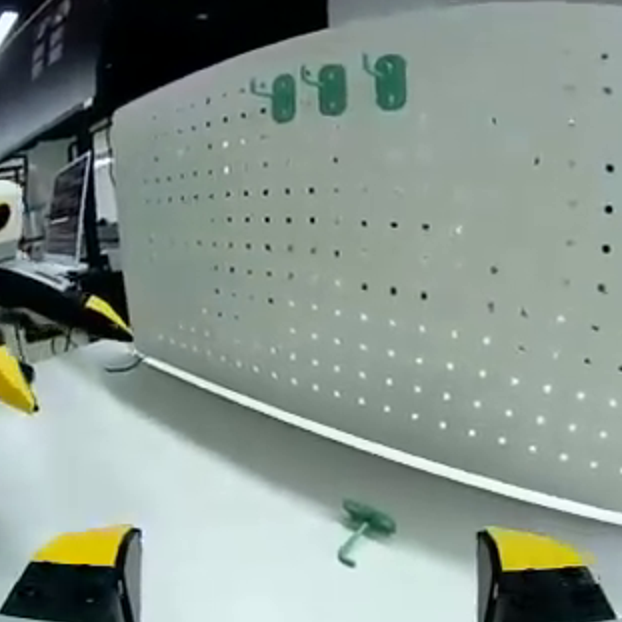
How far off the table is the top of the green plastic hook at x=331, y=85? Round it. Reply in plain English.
Its top is 33 cm up.

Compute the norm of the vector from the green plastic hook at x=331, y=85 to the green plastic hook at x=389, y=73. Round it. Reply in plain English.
Straight line: 5 cm.

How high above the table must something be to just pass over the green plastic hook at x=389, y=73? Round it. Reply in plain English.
Its top is 33 cm up.

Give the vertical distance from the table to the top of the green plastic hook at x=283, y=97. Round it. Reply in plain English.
Its top is 33 cm up.

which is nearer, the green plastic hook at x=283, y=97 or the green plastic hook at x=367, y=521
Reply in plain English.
Going with the green plastic hook at x=367, y=521.

